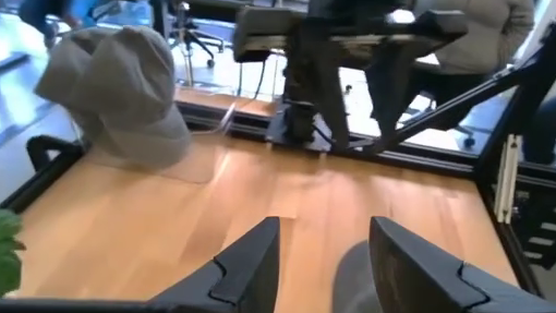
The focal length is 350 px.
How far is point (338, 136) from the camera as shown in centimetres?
27.3

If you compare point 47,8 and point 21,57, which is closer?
point 47,8

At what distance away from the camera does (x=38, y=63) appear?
2.807m

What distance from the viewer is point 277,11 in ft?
0.814

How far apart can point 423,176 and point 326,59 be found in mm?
528

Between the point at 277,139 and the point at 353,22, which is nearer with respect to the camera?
the point at 353,22

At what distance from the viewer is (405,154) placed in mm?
726

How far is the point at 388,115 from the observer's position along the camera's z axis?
0.934 feet

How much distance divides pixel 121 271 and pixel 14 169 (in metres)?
1.815

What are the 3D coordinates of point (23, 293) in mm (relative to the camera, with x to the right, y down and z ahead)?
(-294, 159, 402)

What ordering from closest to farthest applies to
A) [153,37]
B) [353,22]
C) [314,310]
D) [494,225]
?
[353,22], [314,310], [153,37], [494,225]

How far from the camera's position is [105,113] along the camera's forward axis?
1.753 ft

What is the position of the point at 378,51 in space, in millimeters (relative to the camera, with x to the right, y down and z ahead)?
(83, -86, 291)

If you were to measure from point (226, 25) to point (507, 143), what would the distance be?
0.830 metres

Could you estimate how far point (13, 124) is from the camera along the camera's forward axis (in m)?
2.131

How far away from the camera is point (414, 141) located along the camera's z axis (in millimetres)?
771

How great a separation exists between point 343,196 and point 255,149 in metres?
0.199

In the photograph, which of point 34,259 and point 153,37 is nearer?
point 34,259

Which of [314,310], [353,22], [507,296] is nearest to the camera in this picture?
[507,296]

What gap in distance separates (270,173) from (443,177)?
1.165ft

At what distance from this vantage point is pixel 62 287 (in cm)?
41.4

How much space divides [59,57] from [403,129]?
0.576 m

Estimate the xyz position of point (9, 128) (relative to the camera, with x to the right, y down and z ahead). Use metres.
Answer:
(-1.591, -0.167, 2.105)
